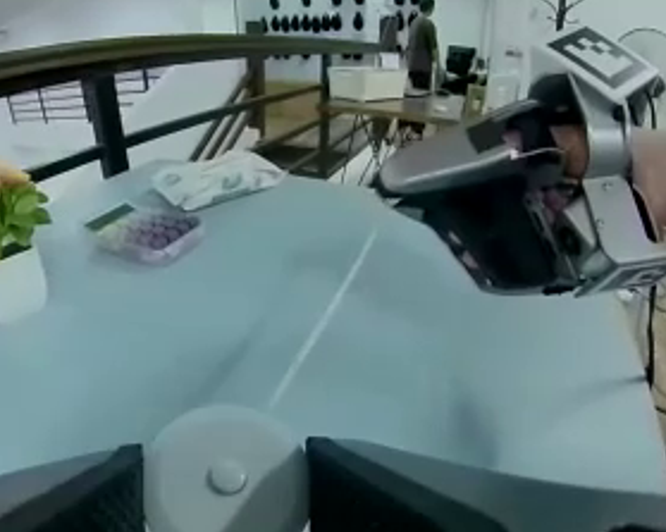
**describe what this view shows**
A light blue-grey tabletop with a clear pack of purple round items, a white packet and a potted plant, a metallic gripper device reaching in from the right, and a person in the room behind.

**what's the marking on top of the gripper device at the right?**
black and white square fiducial marker

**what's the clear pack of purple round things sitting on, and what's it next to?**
It's on the light blue-grey table, next to a white packet.

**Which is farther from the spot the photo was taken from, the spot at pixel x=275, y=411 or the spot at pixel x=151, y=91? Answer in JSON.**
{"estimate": "spot at pixel x=151, y=91"}

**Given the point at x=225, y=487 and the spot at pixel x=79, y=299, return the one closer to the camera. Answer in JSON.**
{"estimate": "point at x=225, y=487"}

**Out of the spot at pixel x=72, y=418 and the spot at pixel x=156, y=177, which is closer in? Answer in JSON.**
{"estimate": "spot at pixel x=72, y=418"}

